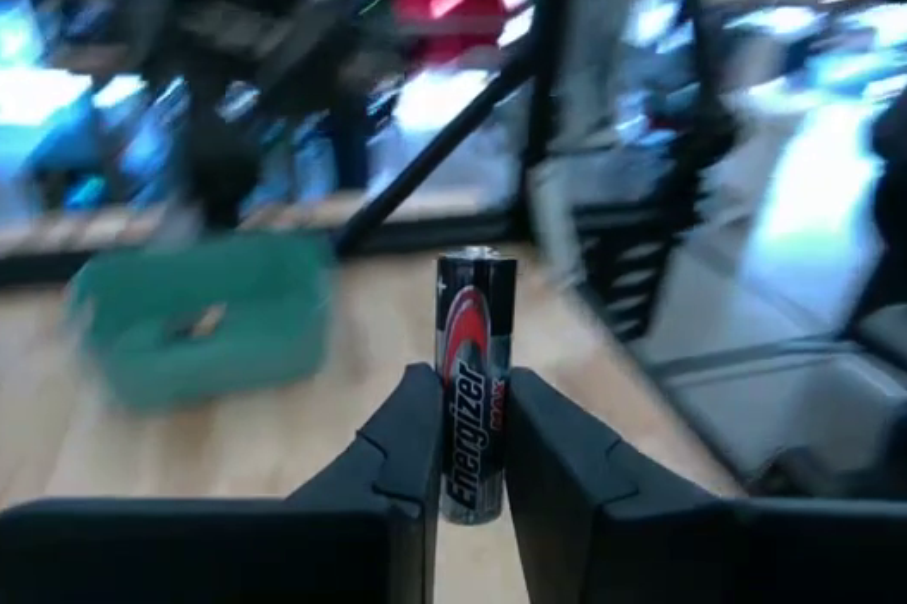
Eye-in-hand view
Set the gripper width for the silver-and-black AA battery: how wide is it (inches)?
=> 0.4
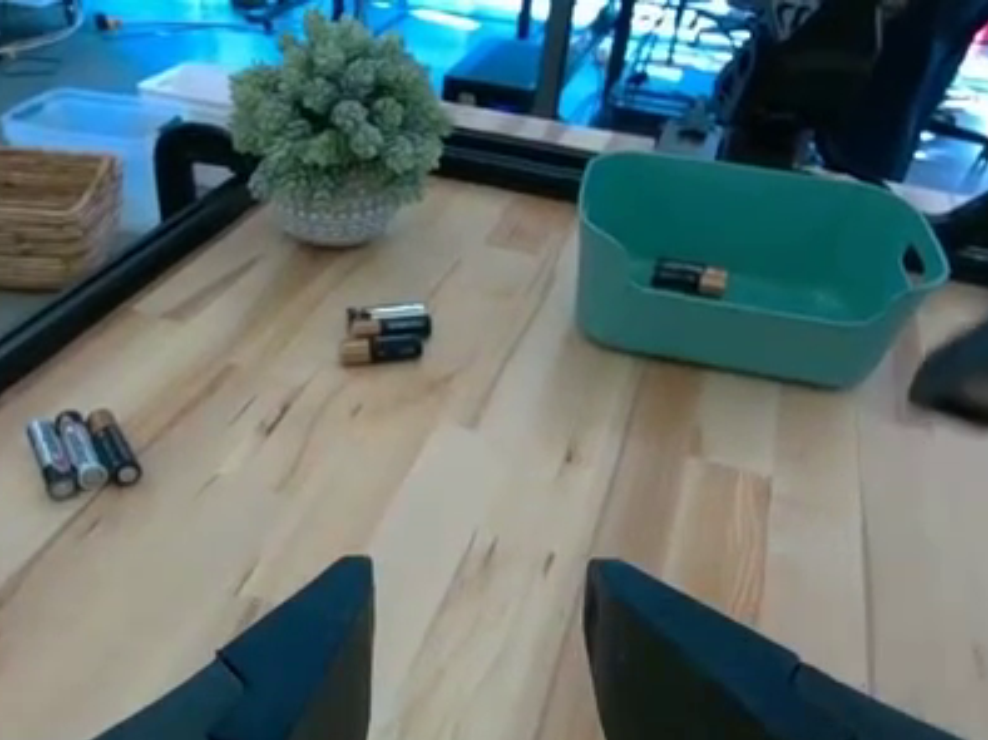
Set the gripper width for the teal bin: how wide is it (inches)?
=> 7.3
